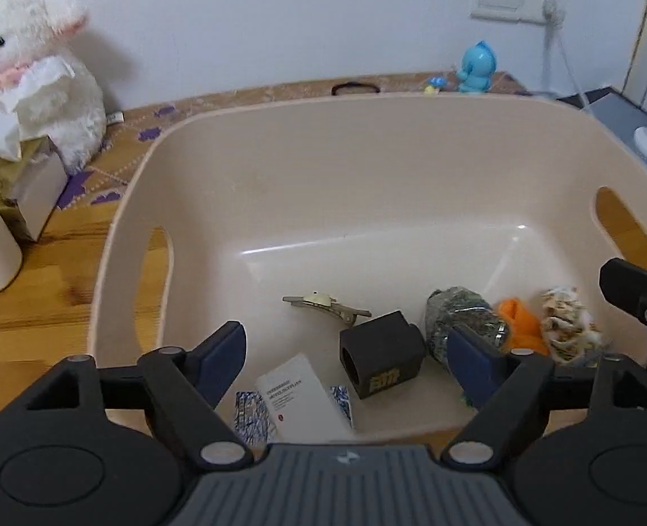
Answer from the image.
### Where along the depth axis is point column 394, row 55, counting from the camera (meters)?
0.531 m.

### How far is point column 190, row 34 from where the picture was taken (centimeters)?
45.2 cm.

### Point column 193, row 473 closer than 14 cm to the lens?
Yes.

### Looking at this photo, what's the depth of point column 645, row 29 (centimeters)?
52.5 cm.

